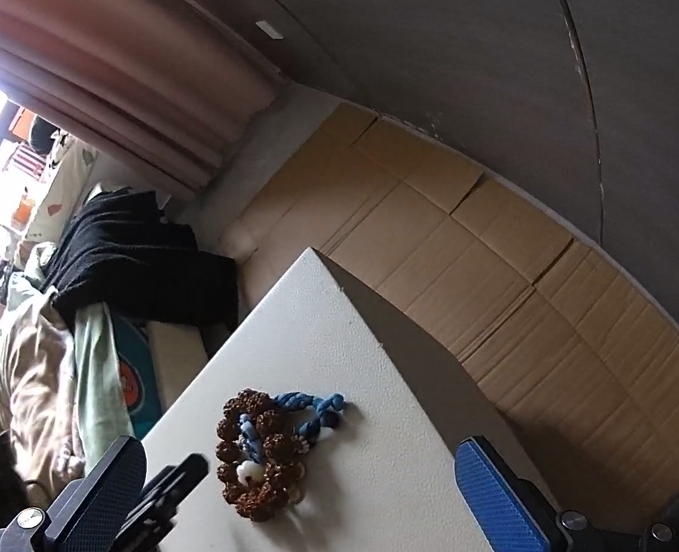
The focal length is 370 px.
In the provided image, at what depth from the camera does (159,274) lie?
898 mm

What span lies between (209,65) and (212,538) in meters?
1.482

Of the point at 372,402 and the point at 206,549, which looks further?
the point at 206,549

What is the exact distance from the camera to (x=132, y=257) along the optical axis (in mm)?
867

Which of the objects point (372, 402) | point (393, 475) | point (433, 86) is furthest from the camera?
point (433, 86)

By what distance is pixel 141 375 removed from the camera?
0.681 meters

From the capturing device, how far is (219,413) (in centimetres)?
29.1

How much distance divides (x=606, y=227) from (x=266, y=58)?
1398mm

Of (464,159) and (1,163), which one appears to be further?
(1,163)

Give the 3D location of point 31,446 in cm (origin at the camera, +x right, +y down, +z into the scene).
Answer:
(-57.6, 30.0, 46.7)

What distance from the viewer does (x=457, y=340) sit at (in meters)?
0.652

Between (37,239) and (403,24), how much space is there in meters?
1.699

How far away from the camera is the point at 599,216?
19.07 inches

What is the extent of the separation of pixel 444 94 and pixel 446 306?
40.6 cm

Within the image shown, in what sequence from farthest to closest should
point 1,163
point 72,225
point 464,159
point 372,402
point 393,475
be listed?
point 1,163
point 72,225
point 464,159
point 372,402
point 393,475

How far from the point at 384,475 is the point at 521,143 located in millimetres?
569

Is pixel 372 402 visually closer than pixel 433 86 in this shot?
Yes

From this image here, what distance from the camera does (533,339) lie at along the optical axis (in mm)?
569

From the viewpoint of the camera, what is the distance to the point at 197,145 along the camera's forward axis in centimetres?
139.4

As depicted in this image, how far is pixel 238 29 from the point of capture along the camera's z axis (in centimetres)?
118.2

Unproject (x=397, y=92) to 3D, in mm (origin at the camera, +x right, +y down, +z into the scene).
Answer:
(143, -437, 803)

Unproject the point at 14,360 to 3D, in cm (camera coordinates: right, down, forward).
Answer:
(-75.8, 16.6, 61.5)

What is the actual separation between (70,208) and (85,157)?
250mm
